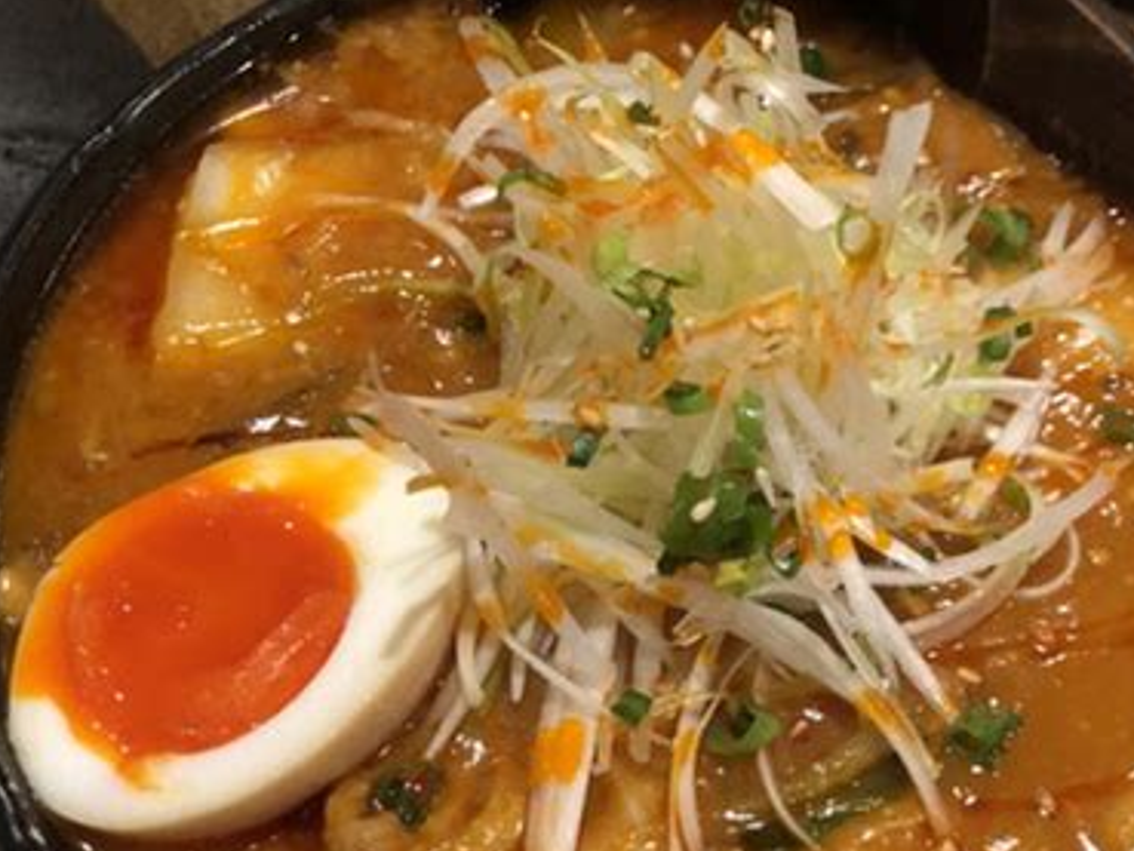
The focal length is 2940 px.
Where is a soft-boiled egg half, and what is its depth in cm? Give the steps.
Position in the image: (235, 640)
Edge pixels: (26, 772), (444, 502)
Size in pixels = √((444 − 26)² + (772 − 502)²) = 498 px
True size ≈ 5.3 cm
Distance from the camera = focal length × true size / size in pixels = 2940 × 5.3 / 498 = 31.3 cm
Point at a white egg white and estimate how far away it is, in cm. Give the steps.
Position in the image: (321, 708)
Edge pixels: (106, 831), (444, 514)
Size in pixels = √((444 − 106)² + (831 − 514)²) = 463 px
True size ≈ 4.9 cm
Distance from the camera = focal length × true size / size in pixels = 2940 × 4.9 / 463 = 31.1 cm
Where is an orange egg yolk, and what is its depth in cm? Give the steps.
Position in the image: (185, 619)
Edge pixels: (16, 692), (345, 548)
Size in pixels = √((345 − 16)² + (692 − 548)²) = 359 px
True size ≈ 3.9 cm
Distance from the camera = focal length × true size / size in pixels = 2940 × 3.9 / 359 = 31.9 cm
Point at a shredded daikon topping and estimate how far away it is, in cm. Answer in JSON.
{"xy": [726, 413], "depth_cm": 32.4}
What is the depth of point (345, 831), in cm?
30.7
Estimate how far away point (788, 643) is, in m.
0.317
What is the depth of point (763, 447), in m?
0.323
